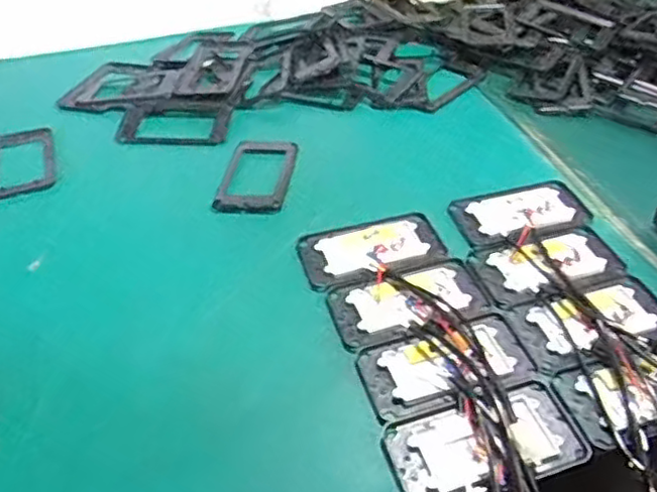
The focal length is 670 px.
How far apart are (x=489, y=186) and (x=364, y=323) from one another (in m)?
0.330

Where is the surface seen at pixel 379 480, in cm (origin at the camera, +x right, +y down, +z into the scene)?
(4.3, 19.4, 54.7)

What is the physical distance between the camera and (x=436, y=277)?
711mm

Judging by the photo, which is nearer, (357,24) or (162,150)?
(162,150)

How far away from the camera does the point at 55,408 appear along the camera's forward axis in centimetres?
64.2

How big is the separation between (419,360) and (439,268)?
13.0 centimetres

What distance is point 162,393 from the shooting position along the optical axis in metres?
0.654

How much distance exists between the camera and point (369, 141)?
0.938 metres

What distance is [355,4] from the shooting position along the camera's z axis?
1245 mm

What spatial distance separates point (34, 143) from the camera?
966 mm

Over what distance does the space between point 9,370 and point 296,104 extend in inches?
21.93

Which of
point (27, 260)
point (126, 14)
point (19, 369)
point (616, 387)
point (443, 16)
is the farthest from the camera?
point (126, 14)

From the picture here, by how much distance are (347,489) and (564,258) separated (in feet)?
1.160

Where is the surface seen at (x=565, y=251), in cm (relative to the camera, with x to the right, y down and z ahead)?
(26.6, 0.6, 73.0)

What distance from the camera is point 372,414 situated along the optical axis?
1.944ft

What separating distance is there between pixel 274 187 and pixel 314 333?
261 millimetres

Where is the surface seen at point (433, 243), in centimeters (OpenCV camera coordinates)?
(12.1, -0.3, 76.1)

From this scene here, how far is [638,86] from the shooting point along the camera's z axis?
3.220 feet

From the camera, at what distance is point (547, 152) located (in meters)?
0.909

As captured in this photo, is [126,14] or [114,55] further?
[126,14]

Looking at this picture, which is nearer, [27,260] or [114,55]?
[27,260]

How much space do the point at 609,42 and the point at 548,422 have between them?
0.762 metres

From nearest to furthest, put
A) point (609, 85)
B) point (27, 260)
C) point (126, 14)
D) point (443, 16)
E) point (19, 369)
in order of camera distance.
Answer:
point (19, 369) → point (27, 260) → point (609, 85) → point (443, 16) → point (126, 14)
